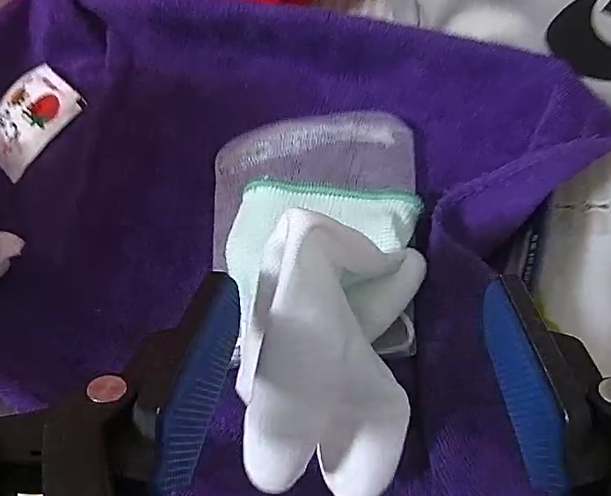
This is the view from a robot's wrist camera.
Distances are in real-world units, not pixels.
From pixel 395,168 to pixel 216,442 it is 13.0 cm.
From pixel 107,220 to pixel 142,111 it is 6.5 cm.
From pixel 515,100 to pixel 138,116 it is 18.9 cm.
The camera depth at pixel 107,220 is 24.7 cm.
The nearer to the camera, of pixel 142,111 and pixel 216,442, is pixel 216,442.
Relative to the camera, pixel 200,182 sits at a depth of 24.6 cm.
